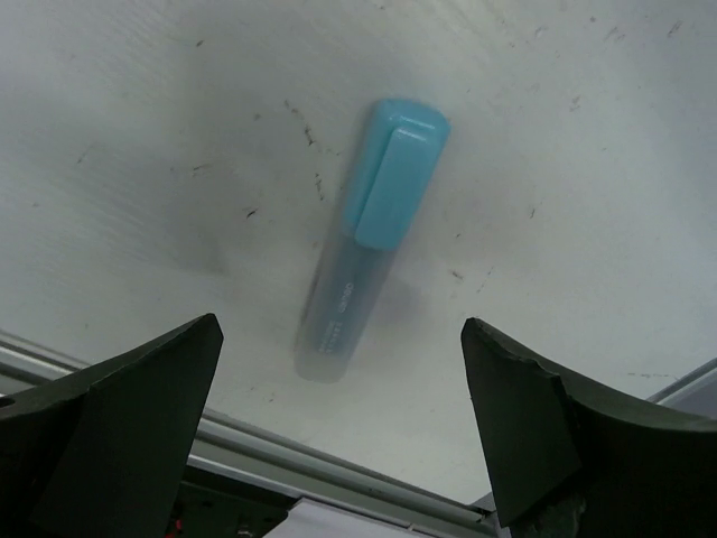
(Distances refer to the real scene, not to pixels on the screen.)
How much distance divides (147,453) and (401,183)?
0.10 metres

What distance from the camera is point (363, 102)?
132 mm

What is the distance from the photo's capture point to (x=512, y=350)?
109 millimetres

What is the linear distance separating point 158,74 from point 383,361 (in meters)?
0.14

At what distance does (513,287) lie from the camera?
18.1 cm

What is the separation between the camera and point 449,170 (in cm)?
14.8

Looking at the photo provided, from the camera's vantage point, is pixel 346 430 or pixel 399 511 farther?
pixel 399 511

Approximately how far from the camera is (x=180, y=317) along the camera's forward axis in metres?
0.18

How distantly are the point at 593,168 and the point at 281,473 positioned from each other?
8.79 inches

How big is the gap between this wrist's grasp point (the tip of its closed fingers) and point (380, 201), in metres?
0.04

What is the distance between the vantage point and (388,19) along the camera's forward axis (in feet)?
0.39

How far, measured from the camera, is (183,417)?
11.6cm

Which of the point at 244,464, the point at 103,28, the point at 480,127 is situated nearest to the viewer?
the point at 103,28

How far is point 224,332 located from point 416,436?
12.4cm

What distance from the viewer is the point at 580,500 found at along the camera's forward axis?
70 mm

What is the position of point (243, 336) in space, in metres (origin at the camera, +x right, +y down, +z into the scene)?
(-0.049, 0.026, 0.186)

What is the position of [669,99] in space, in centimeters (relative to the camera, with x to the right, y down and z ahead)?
(9.9, -5.6, 13.9)

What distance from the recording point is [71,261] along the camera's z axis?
0.516 ft

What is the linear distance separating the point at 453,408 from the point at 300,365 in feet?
0.28

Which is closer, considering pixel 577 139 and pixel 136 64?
pixel 136 64

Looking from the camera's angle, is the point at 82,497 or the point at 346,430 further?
the point at 346,430

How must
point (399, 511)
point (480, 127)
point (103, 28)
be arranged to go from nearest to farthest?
point (103, 28) < point (480, 127) < point (399, 511)

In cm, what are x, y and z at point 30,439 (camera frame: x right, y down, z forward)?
(-4.8, 2.4, 6.3)

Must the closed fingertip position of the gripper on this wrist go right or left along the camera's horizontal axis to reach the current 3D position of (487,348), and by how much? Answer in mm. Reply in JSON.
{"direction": "right", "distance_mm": 41}

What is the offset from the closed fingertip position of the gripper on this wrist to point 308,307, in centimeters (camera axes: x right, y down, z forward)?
(-1.4, -0.4, 3.0)

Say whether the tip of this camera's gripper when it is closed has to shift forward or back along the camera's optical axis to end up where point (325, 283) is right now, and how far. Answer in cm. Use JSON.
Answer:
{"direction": "forward", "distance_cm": 2.1}

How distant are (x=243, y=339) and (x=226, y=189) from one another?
0.07 meters
